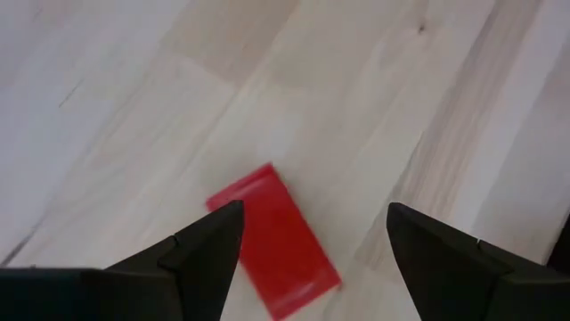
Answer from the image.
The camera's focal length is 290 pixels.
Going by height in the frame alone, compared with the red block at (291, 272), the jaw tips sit higher.
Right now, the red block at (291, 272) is 3.4 centimeters from the gripper tips.
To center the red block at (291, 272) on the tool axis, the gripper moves 0.8 centimeters to the left and 3.3 centimeters down.
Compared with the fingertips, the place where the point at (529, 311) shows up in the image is lower.
